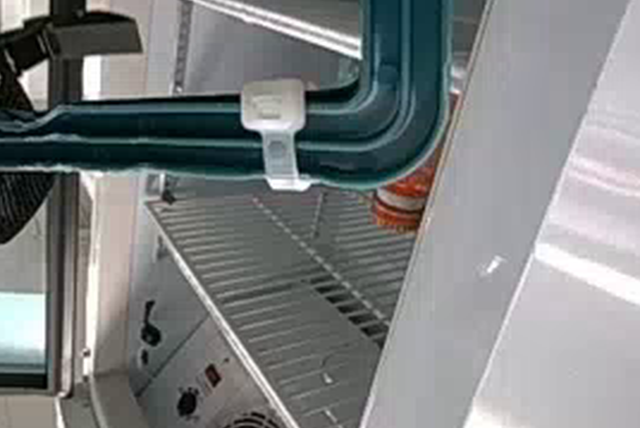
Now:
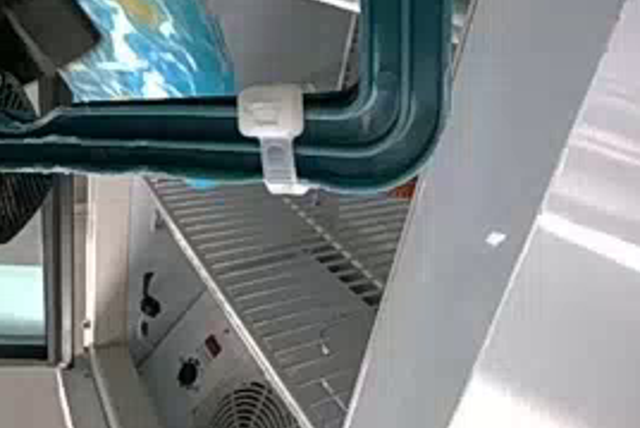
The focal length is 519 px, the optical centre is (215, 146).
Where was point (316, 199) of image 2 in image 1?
[315, 227]
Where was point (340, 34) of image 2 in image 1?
[340, 68]
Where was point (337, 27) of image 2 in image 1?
[338, 61]
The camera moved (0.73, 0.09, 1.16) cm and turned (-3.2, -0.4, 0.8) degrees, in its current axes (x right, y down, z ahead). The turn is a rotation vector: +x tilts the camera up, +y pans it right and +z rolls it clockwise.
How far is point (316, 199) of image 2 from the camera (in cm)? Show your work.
In image 1: (315, 227)
Lens distortion: small
Without the rotation = (315, 227) rotated by (3.2, 0.4, -0.8) degrees = (319, 196)
Disparity in x = 319 - 316 = 3 px, too small to triangulate
Depth by eye ≈ 57.4 cm
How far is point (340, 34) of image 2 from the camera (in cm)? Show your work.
In image 1: (340, 68)
Lens distortion: small
Without the rotation = (340, 68) rotated by (3.2, 0.4, -0.8) degrees = (344, 36)
Disparity in x = 344 - 340 = 4 px, too small to triangulate
Depth by eye ≈ 60.7 cm
